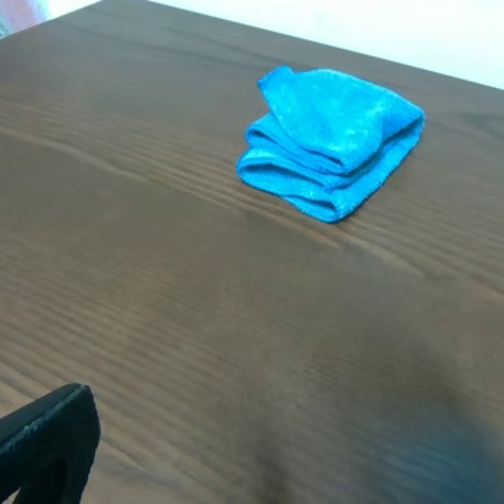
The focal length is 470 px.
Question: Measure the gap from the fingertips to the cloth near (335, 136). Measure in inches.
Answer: 11.9

